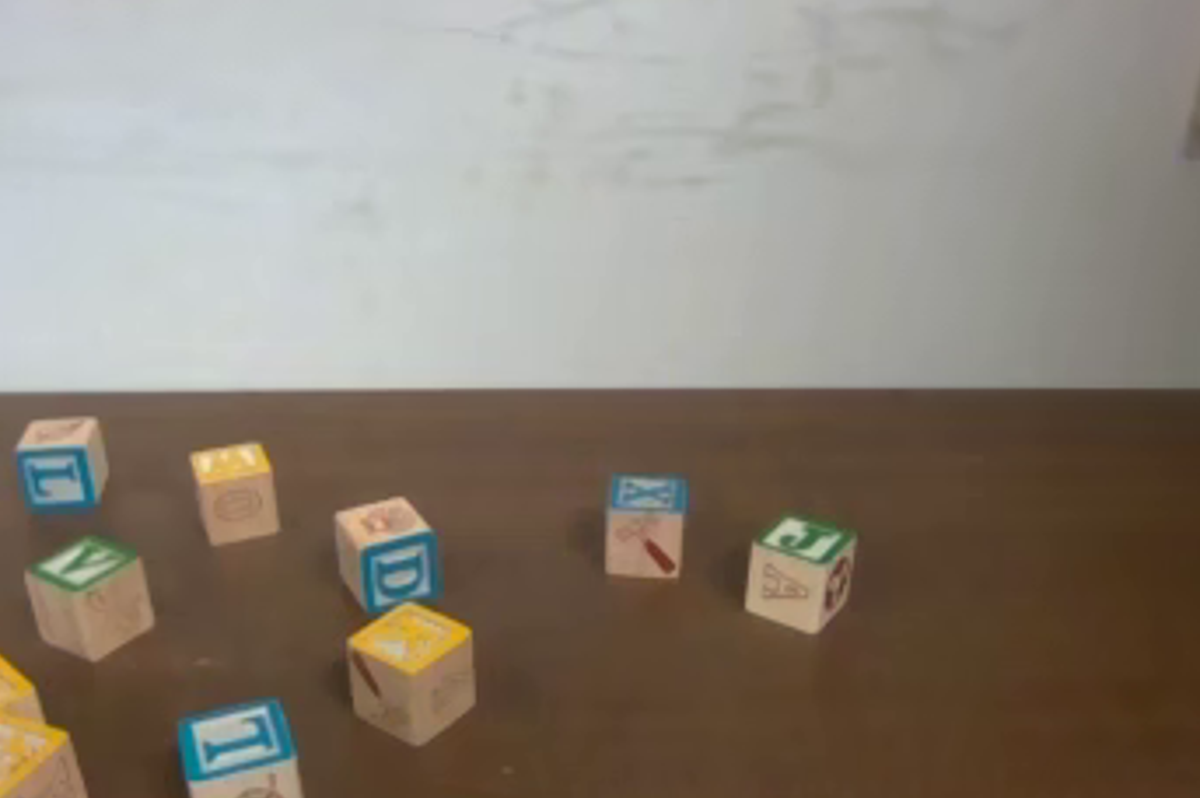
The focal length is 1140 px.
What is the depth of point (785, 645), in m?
0.418
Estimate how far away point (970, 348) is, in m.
0.621
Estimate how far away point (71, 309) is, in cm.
60.7
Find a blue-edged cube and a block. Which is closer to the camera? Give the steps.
Blue-edged cube: at (61, 442), depth ~ 49.6 cm
Block: at (243, 761), depth ~ 32.2 cm
Compare the depths: 32.2 < 49.6
Closer to the camera: block
